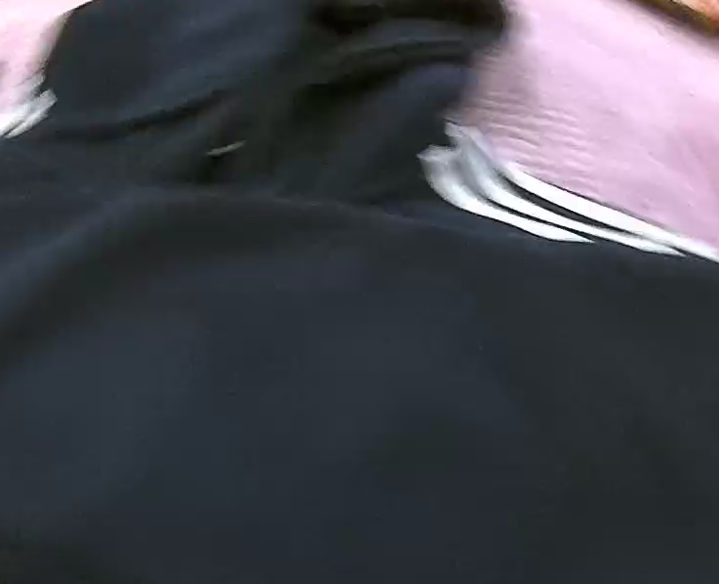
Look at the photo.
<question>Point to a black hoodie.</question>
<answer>208,398</answer>
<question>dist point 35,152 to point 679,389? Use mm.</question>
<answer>267</answer>
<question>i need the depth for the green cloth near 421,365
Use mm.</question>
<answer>no green cloth in view</answer>
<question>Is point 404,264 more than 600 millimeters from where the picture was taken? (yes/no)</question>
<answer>no</answer>
